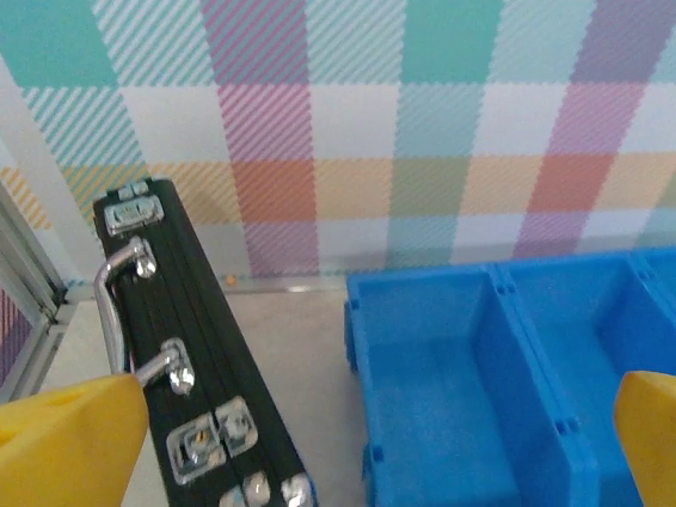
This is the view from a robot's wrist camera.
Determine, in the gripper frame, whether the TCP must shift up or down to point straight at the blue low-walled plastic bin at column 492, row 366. Down
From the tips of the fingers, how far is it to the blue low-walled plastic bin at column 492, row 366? About 409 mm
